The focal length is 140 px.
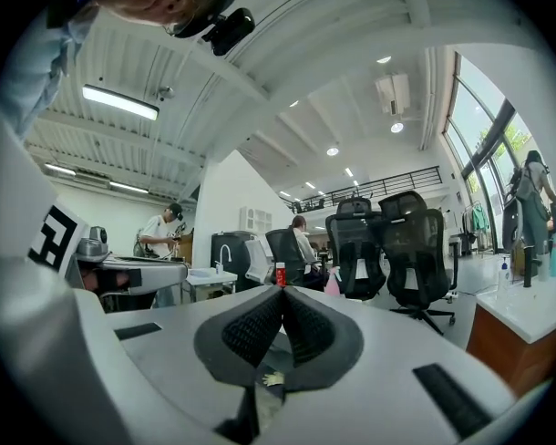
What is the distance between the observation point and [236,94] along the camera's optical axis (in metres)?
1.292

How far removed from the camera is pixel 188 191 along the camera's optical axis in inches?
135.14

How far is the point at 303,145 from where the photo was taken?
5.606 m

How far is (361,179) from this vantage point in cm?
508.2

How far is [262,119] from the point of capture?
148.3 centimetres

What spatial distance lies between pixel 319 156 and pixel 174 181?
5851 mm

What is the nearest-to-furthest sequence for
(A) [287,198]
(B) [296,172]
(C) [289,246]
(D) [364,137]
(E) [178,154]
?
(C) [289,246] → (E) [178,154] → (D) [364,137] → (B) [296,172] → (A) [287,198]

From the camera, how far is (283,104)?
49.42 inches

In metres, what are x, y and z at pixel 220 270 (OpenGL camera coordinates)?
(-0.676, -0.560, -1.501)

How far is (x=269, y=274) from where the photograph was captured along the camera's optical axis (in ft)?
5.233

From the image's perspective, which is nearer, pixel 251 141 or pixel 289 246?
pixel 289 246

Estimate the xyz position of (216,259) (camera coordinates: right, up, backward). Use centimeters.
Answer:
(-95.2, -57.3, -200.1)

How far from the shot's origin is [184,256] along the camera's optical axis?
102.40 inches

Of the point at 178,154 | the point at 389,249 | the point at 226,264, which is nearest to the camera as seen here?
the point at 389,249

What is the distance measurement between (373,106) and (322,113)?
177.8 cm

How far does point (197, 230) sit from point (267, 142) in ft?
16.118

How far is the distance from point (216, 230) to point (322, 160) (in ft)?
18.402

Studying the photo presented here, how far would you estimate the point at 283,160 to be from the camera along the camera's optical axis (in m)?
6.308

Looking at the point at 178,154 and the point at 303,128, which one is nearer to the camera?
the point at 178,154

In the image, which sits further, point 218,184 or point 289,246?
point 218,184

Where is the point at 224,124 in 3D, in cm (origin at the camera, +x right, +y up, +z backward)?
(-82.7, 149.8, -176.8)

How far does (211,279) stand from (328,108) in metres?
5.652

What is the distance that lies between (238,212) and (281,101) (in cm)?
267.6
